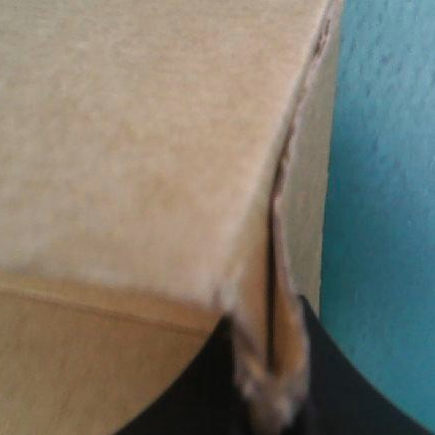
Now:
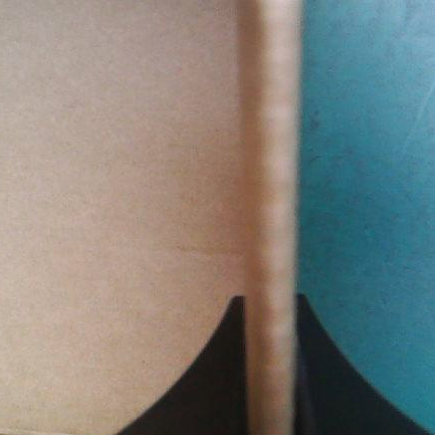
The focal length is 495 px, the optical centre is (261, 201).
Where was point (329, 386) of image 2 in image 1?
on the gripper
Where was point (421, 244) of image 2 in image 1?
out of view
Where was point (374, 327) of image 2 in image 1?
[408, 284]
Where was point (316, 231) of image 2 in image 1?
[369, 211]
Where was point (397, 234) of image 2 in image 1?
[425, 213]
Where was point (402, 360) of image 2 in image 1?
[429, 310]
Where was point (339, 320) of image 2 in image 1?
[383, 279]
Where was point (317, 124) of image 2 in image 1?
[372, 137]
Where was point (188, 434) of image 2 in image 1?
on the gripper
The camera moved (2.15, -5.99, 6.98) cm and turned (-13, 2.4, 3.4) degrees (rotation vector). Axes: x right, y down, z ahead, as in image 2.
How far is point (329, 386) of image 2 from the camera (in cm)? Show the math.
Match in image 1: it moves with the camera, so can't triangulate
Estimated depth: about 8.0 cm
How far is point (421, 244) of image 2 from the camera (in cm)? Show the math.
Match in image 1: out of view, so can't triangulate
Estimated depth: about 15.3 cm
